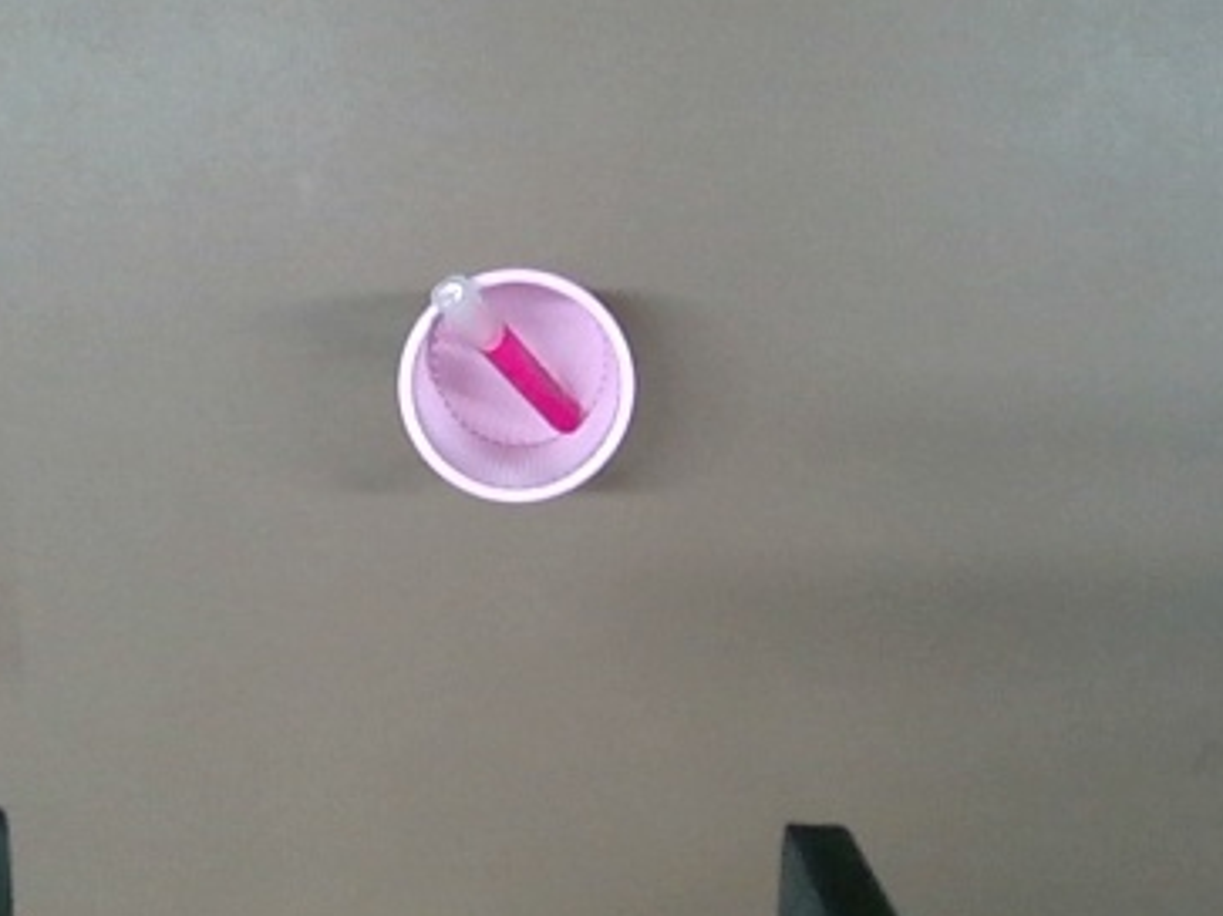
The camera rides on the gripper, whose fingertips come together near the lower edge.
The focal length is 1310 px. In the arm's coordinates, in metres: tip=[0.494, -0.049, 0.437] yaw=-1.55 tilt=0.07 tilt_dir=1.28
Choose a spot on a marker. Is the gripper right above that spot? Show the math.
Marker: pixel (527, 368)
Going straight down, the gripper lands at: (519, 479)
Offset right in the picture ≈ 0.006 m
Offset up in the picture ≈ 0.053 m
Picture right, in the arm's axes = (cos(yaw), sin(yaw)) = (cos(-1.55), sin(-1.55)) = (0.021, -1.000)
Picture up, in the arm's axes = (-sin(yaw), cos(yaw)) = (1.000, 0.021)
Move = offset right × picture right + offset up × picture up = 0.006 × (0.021, -1.000) + 0.053 × (1.000, 0.021) = (0.053, -0.005) m
New position = tip + move = (0.494, -0.049) + (0.053, -0.005) = (0.547, -0.054) m
Distance to move = √(0.053² + (-0.005)²) = 0.053 m
Lined up (within 0.02 m)? 0.053 ≥ 0.02, so no
